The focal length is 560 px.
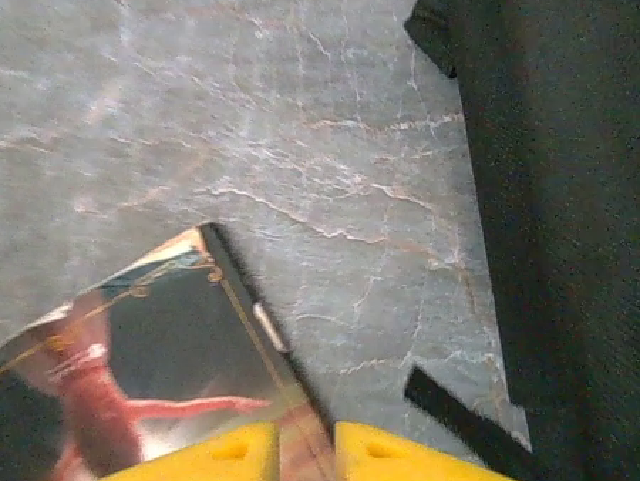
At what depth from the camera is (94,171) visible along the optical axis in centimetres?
23.3

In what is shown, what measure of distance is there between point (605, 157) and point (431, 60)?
9.9 cm

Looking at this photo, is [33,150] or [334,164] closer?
[334,164]

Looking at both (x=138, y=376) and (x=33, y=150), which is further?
(x=33, y=150)

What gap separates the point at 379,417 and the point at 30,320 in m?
0.150

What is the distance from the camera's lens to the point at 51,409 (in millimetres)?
214

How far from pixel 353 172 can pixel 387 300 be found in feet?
0.165

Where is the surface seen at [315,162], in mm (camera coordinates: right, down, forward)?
(-2, -30, 216)

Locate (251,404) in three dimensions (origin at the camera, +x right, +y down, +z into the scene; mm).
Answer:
(-26, 61, 204)

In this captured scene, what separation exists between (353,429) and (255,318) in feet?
0.417

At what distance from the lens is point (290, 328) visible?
0.212 meters

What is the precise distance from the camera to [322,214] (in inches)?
8.43

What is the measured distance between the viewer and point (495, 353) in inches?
7.82

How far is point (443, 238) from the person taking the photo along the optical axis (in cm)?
20.5

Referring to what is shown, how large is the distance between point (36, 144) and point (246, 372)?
0.137m

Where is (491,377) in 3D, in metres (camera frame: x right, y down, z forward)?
(0.061, 0.049, 0.198)

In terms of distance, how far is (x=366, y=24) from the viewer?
0.218 m

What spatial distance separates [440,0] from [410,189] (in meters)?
0.067

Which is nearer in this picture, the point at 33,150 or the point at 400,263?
the point at 400,263

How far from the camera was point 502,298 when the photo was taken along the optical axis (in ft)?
0.587

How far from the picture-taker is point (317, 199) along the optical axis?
0.705 feet
